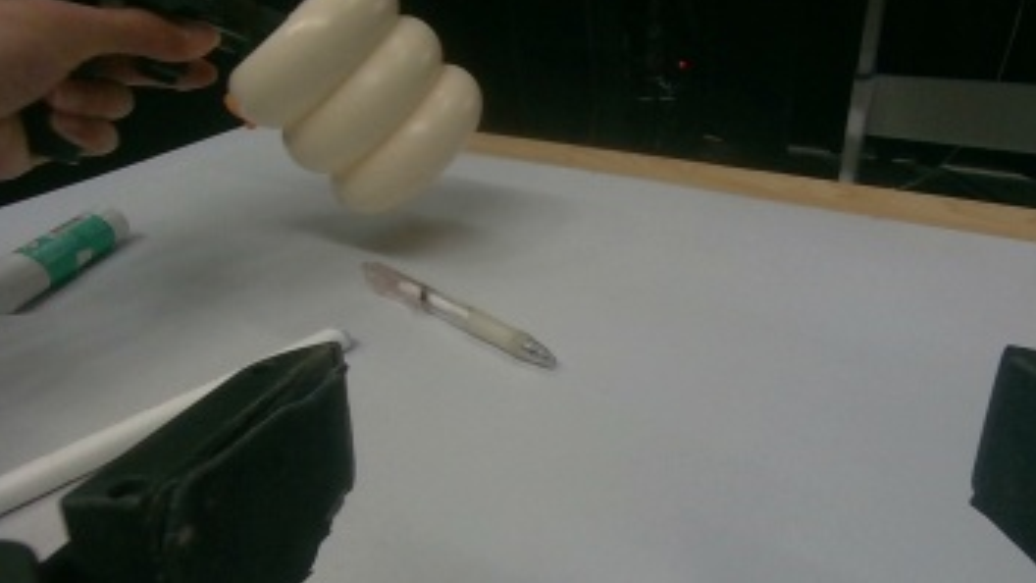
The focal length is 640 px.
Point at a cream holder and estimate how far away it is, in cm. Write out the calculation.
Location: (348, 80)
Edges: (299, 160), (428, 31)
Apparent size = √((428 - 299)² + (160 - 31)²) = 182 px
Real size ≈ 9.7 cm
Distance from the camera = focal length · real size / apparent size = 640 · 9.7 / 182 = 34.1 cm
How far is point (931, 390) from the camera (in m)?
0.26
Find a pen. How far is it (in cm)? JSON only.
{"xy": [392, 281], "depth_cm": 34.2}
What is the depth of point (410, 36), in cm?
33.5
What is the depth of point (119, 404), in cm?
28.2
